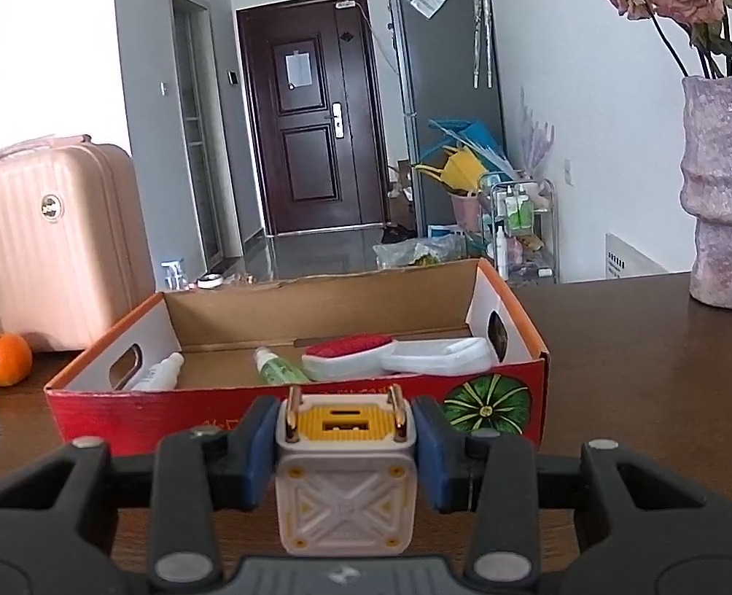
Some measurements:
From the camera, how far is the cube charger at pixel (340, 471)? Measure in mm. 120
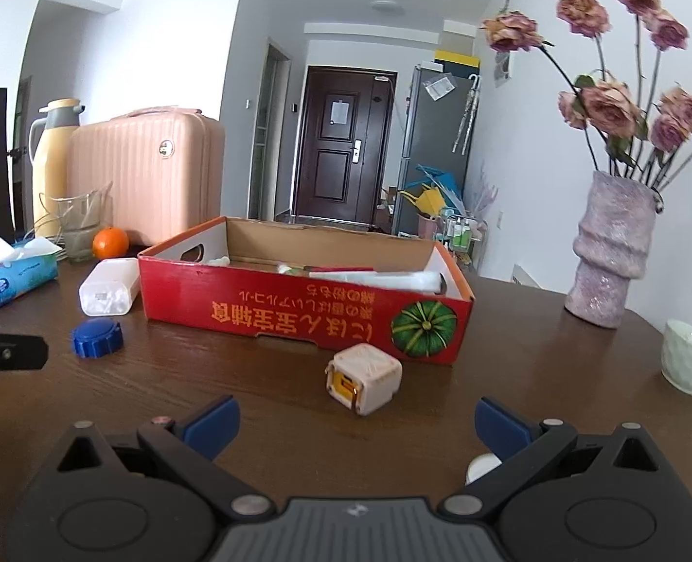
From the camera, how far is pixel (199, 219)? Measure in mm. 577
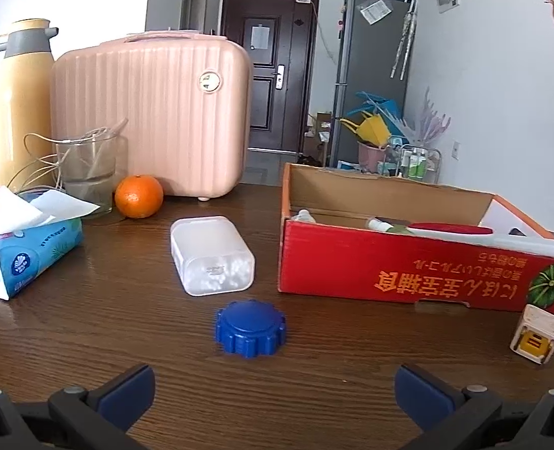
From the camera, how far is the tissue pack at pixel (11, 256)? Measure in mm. 276
